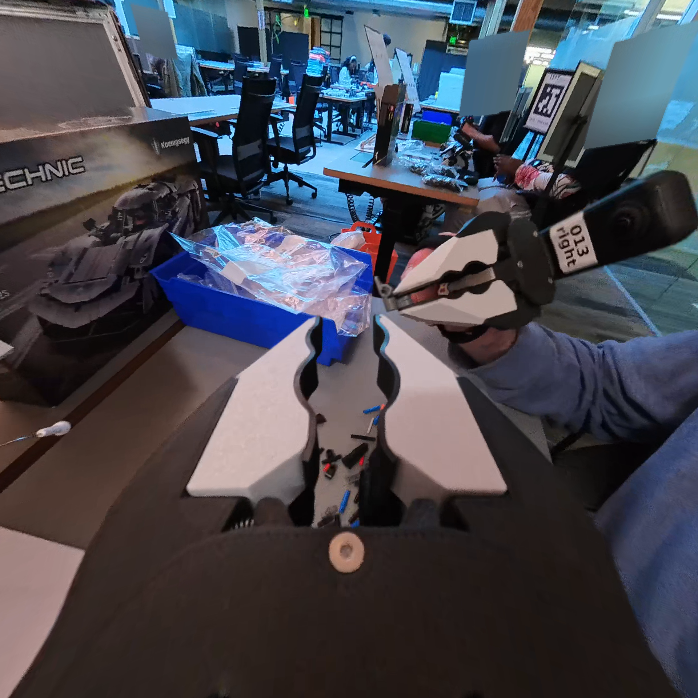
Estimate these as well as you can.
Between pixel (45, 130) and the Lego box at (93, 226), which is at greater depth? Farther: the Lego box at (93, 226)
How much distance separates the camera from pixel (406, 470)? Close to 6.7 centimeters.
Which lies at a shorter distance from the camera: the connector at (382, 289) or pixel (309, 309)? The connector at (382, 289), by the look of it.
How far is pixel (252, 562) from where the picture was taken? 4.8 centimeters from the camera.
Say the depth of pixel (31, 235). Estimated at 29.6 centimeters.
